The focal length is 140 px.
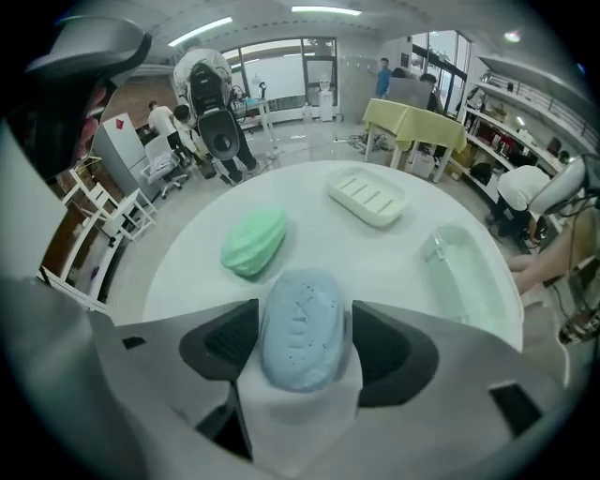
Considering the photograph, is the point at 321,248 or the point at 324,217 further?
the point at 324,217

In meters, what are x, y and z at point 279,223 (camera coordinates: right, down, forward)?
(-0.024, -0.013, 0.147)

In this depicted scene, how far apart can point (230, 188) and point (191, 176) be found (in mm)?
1196

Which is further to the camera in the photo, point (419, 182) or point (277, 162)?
point (277, 162)

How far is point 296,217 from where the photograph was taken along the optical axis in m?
0.180

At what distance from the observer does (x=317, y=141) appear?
7.281 feet

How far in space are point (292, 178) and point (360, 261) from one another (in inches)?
6.95

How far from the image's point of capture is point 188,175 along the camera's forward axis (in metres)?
2.005

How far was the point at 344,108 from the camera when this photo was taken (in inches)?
118.51

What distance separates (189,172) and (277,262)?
3.057m

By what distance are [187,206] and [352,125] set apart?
3933mm

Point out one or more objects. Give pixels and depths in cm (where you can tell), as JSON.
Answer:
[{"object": "round white table", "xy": [375, 267], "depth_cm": 12.9}, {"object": "white ridged soap dish", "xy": [367, 199], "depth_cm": 17.0}, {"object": "translucent green soap dish", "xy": [468, 273]}]

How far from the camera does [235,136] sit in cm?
107.5

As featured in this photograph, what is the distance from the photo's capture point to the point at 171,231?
4.068 feet

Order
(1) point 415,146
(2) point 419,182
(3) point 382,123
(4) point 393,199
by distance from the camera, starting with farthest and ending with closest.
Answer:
1. (1) point 415,146
2. (3) point 382,123
3. (2) point 419,182
4. (4) point 393,199

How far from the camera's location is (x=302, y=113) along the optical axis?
3.377 metres

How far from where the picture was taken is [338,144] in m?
2.041

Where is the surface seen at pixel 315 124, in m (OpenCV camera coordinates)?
(0.317, -2.862, 3.079)
